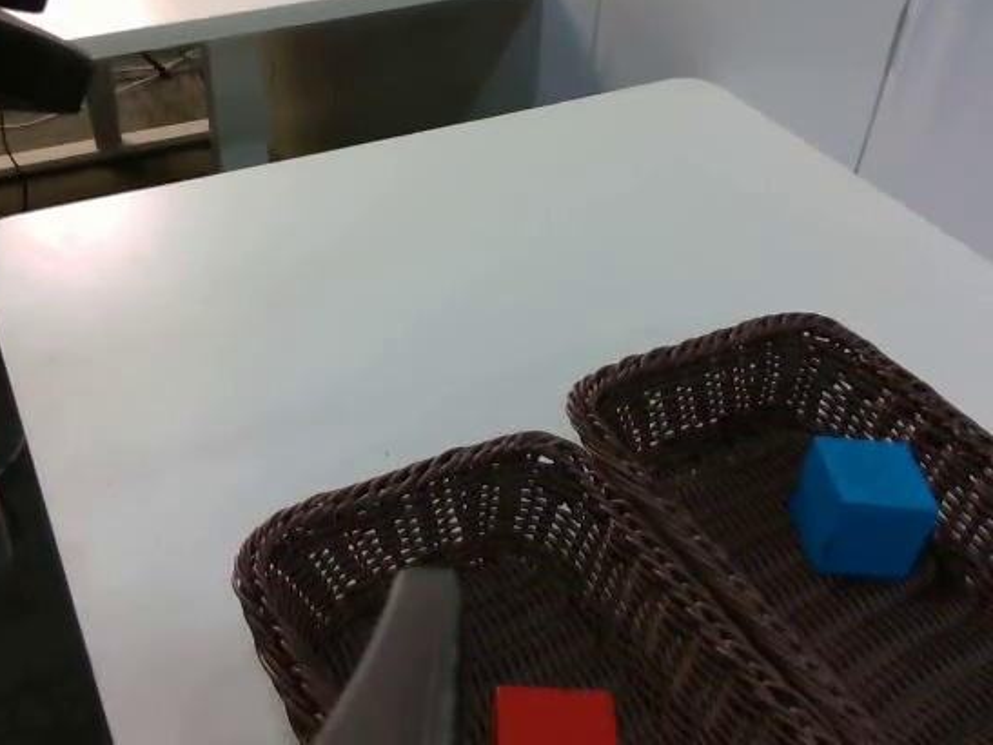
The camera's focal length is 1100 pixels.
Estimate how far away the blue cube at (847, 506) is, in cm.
55.8
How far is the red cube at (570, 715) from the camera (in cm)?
44.9
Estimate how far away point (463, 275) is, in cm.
80.5
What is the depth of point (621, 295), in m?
0.79
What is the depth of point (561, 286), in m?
0.80
